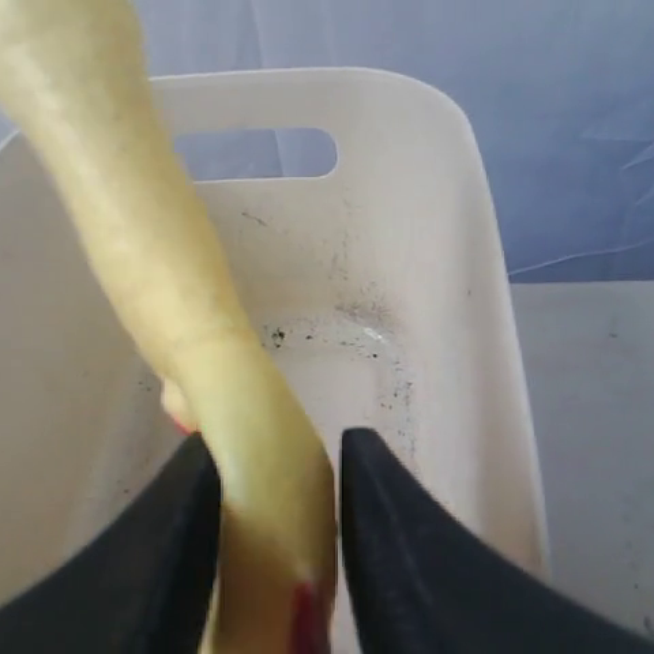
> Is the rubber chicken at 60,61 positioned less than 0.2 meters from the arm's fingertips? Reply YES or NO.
YES.
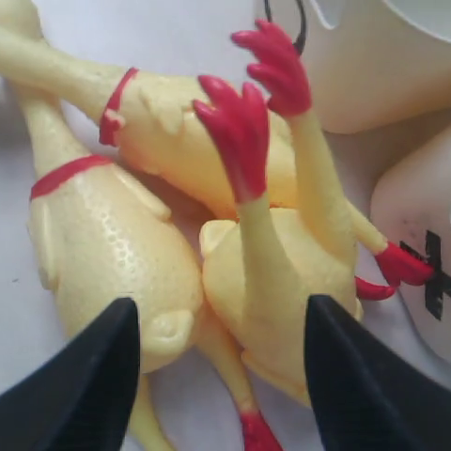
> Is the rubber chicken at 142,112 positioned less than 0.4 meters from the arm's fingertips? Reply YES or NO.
YES.
